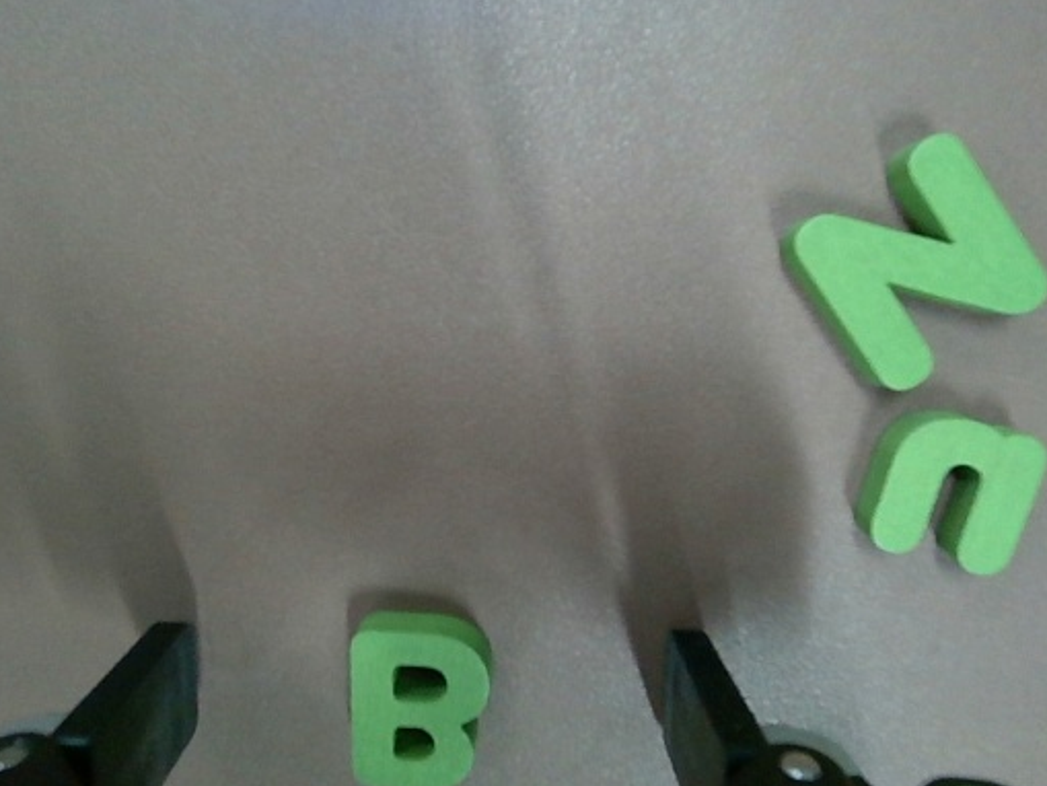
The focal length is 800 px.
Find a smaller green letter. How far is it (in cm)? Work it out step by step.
Location: (422, 665)
Edges: (352, 701), (486, 701)
Size in the image = 486 - 352 = 134 px
Physical size: about 2.4 cm
Depth = focal length * physical size / size in the image = 800 * 2.4 / 134 = 14.3 cm
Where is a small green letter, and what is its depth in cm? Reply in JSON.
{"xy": [994, 466], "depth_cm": 12.7}
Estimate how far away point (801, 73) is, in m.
0.13
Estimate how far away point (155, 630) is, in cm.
14.3
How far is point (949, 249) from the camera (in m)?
0.12
